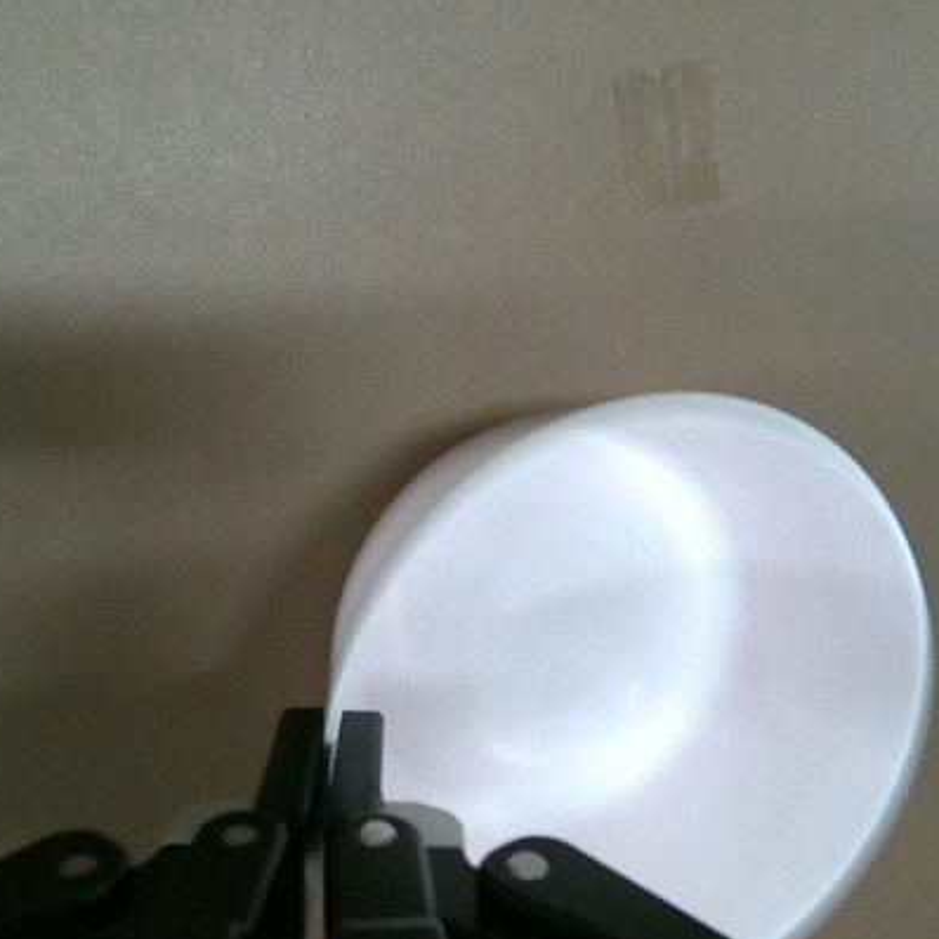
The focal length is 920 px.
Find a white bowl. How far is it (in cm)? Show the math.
Position in the image: (633, 631)
Opposite edges: (365, 549), (923, 732)
Apparent span = sqrt((923 - 365)^2 + (732 - 549)^2) = 587 px
True span: about 11.8 cm
Distance = focal length * true span / apparent span = 920 * 11.8 / 587 = 18.5 cm
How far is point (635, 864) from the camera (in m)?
0.196
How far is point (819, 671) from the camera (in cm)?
19.1
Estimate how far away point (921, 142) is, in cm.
20.2
